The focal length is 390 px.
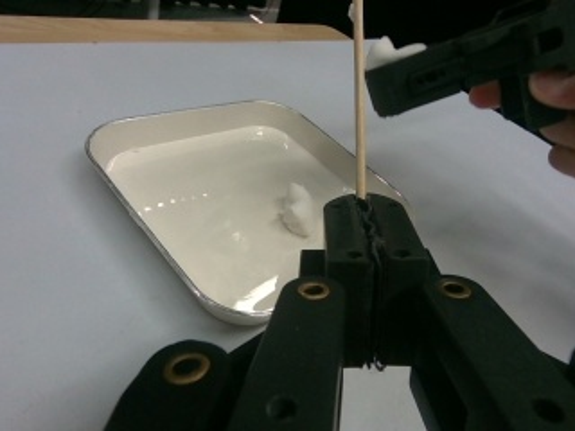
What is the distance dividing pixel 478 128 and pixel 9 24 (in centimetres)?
46.5

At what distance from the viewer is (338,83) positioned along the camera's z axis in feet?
1.340

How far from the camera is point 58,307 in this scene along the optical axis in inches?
6.45

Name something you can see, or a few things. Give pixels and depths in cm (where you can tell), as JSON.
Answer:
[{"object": "white rectangular tray", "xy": [150, 126], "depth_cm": 24.4}, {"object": "thin wooden skewer", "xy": [360, 99]}]

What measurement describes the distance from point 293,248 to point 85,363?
0.108 meters

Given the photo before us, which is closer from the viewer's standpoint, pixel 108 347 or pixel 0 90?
pixel 108 347

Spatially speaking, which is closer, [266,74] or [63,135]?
[63,135]

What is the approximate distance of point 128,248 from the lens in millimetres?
192

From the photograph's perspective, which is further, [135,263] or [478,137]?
[478,137]

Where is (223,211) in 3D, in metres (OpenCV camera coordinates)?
(-0.035, -0.003, 0.224)

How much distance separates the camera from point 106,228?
19.8 cm

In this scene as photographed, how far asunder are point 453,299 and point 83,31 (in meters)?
0.429

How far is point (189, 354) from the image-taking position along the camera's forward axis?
0.203ft

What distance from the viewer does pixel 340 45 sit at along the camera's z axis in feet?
1.636

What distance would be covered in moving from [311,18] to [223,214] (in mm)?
1229

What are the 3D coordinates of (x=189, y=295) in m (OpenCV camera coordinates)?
(-0.044, 0.036, 0.182)

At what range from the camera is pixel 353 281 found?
77 mm

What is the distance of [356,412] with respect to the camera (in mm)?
159
